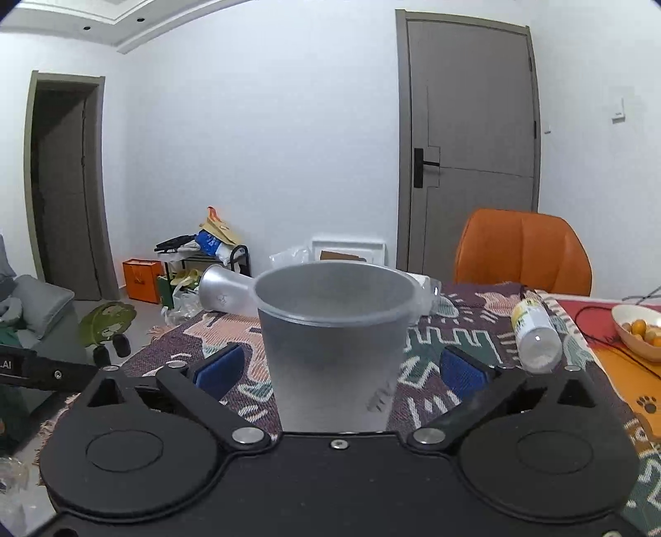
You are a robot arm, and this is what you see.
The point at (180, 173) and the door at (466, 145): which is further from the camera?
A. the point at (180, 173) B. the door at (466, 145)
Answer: A.
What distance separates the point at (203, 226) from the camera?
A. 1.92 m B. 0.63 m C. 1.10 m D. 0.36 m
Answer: A.
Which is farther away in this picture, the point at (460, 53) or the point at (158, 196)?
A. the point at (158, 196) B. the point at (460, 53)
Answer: A.
